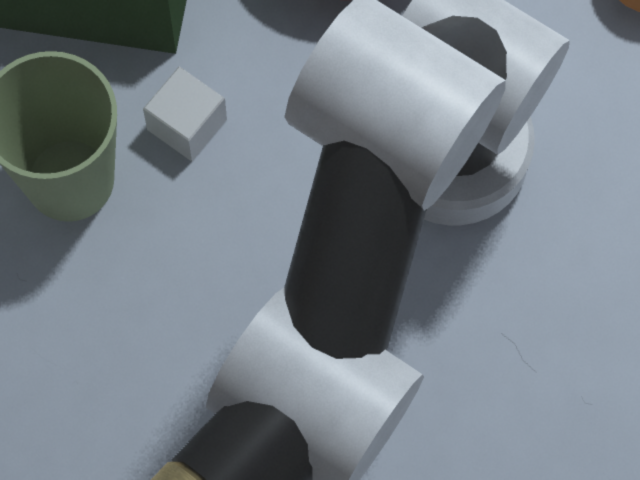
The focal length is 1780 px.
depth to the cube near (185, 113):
1058 mm.
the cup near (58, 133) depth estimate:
1074 mm.
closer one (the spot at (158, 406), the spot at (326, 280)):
The spot at (326, 280).
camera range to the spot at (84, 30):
1097 mm.
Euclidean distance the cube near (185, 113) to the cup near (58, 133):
80 mm.
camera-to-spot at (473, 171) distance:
1043 mm.
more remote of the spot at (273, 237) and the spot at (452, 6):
The spot at (273, 237).
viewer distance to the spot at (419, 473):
1025 mm.
